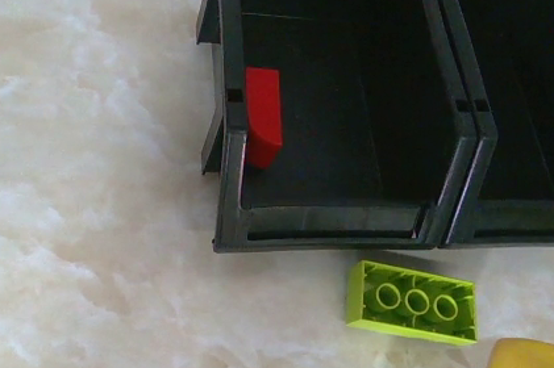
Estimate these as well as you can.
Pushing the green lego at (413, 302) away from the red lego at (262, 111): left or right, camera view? right
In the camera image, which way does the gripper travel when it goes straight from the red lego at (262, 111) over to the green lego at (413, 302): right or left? right
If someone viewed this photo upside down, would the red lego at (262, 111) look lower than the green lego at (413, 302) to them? yes
